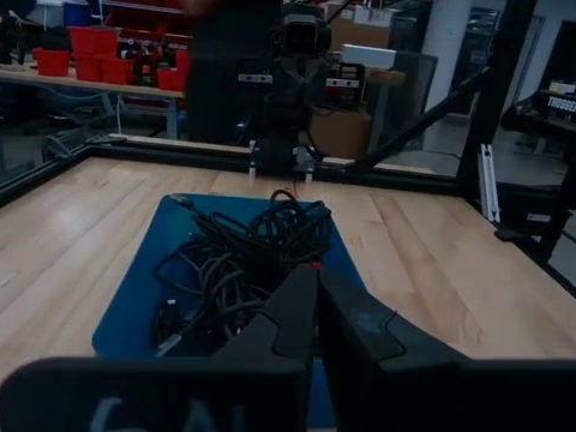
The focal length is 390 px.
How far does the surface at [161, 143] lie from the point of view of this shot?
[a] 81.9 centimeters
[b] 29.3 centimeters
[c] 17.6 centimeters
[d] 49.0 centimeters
a
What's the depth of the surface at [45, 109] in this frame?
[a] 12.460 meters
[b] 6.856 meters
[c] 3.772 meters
c
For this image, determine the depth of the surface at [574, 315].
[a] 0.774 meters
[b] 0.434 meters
b
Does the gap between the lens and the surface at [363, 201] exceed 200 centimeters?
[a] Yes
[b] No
b
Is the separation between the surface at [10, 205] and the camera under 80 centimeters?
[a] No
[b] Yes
b
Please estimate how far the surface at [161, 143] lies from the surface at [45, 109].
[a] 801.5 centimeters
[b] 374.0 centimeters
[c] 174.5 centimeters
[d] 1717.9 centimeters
b
